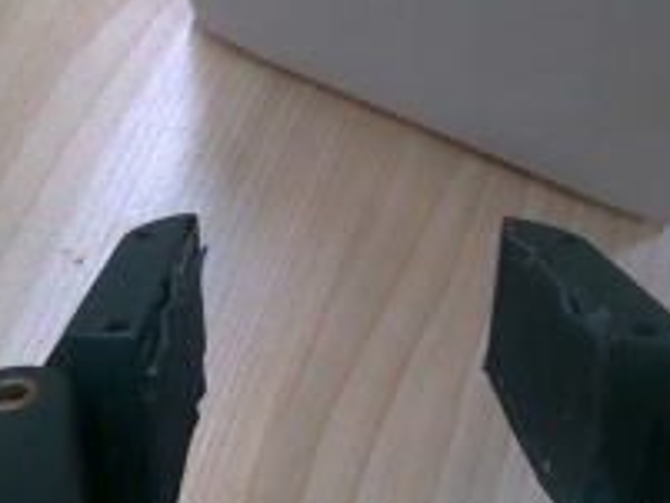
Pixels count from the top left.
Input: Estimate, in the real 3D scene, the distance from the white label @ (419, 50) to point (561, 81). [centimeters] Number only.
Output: No white label in view.
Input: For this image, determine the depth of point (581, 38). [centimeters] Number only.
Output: 14.1
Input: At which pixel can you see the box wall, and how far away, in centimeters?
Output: (598, 38), 13.9 centimeters
